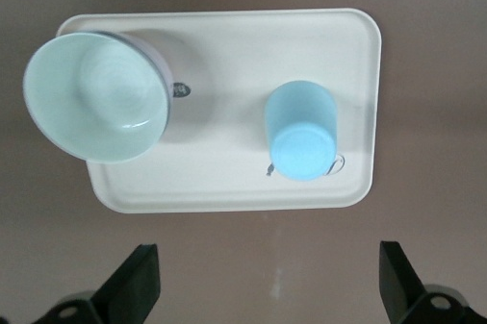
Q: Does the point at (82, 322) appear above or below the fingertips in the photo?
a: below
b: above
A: a: below
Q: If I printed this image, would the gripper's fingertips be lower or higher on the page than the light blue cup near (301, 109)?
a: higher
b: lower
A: b: lower
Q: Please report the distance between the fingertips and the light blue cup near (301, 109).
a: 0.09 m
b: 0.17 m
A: b: 0.17 m
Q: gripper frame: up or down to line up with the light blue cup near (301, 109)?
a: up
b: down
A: a: up
